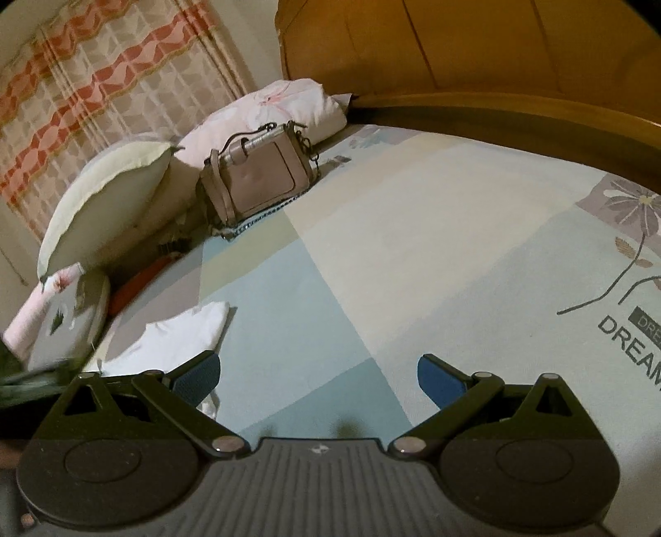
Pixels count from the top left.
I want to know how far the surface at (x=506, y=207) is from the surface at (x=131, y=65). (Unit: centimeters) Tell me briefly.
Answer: Estimated: 252.9 centimeters.
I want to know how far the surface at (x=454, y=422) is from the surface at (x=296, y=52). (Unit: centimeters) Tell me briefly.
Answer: Estimated: 134.4 centimeters.
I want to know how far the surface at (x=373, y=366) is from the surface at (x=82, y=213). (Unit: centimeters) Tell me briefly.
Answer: Estimated: 58.9 centimeters.
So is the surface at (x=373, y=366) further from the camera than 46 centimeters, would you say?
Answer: No.
